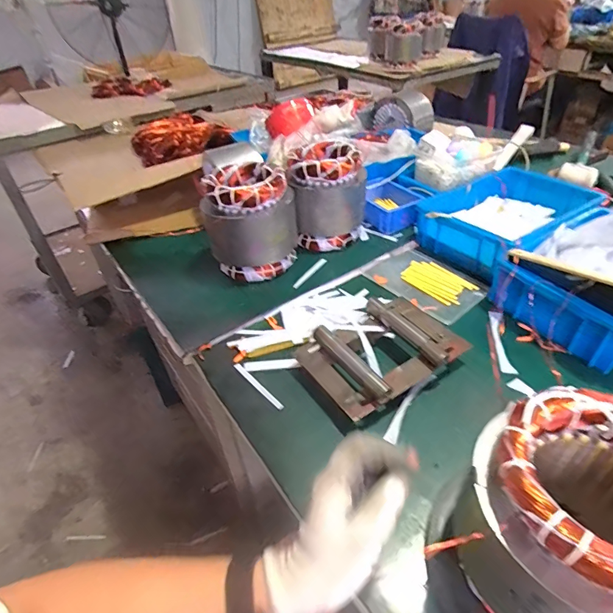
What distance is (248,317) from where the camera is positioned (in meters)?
0.670

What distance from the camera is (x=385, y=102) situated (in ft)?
3.713

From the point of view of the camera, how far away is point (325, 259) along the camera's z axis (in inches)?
29.50

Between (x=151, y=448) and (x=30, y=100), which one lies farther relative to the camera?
(x=30, y=100)

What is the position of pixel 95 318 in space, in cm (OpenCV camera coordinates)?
(-95.7, 5.7, 185.3)

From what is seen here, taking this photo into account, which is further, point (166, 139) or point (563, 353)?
point (166, 139)

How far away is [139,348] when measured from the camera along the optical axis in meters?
1.698

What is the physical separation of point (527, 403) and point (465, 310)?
0.359 m

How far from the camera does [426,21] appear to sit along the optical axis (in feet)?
6.029

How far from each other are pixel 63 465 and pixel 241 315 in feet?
3.669

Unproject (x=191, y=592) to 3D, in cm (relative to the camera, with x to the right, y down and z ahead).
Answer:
(-8.6, 21.3, 30.4)

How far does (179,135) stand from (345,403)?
1034 mm

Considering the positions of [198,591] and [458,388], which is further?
[458,388]

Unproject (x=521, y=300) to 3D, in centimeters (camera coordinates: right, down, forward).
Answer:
(31.5, -0.8, 59.6)

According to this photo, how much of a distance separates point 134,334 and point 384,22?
1.793m

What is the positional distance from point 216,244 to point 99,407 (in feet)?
3.817

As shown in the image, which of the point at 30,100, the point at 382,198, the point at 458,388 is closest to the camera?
the point at 458,388

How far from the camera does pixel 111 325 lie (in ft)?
6.106

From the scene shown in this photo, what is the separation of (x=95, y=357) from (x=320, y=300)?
1.480 meters

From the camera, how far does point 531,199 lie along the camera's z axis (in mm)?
835

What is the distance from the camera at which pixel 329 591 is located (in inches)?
11.73

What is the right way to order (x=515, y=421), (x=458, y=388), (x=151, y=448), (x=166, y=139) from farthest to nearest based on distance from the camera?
(x=151, y=448)
(x=166, y=139)
(x=458, y=388)
(x=515, y=421)

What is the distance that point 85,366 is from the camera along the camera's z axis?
1.706 m
